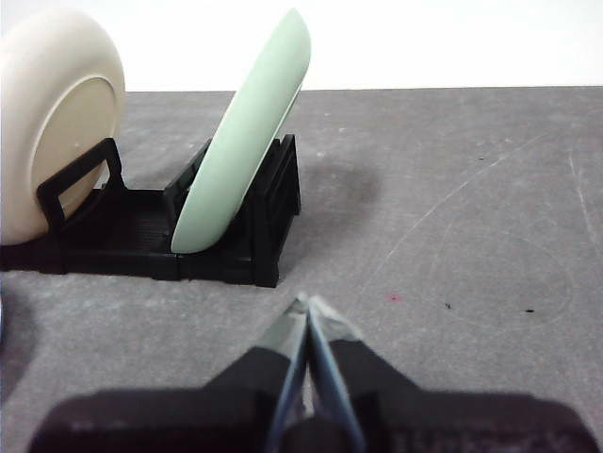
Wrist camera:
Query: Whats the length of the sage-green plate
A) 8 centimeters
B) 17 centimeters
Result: B) 17 centimeters
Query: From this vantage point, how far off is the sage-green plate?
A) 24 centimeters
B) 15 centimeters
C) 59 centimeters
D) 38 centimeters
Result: A) 24 centimeters
